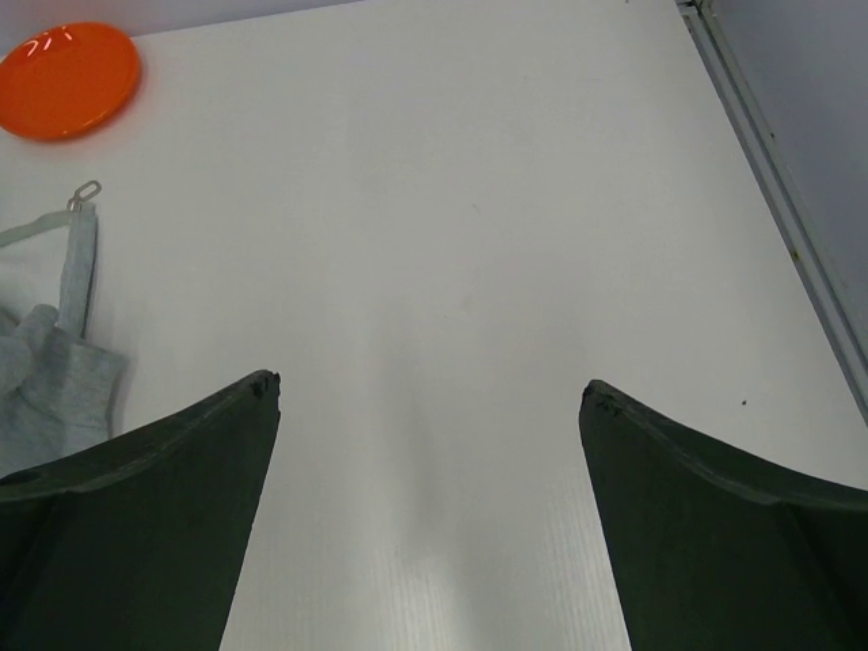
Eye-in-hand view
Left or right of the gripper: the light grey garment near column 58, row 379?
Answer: left
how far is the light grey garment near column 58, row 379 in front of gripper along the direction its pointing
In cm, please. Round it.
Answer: 15
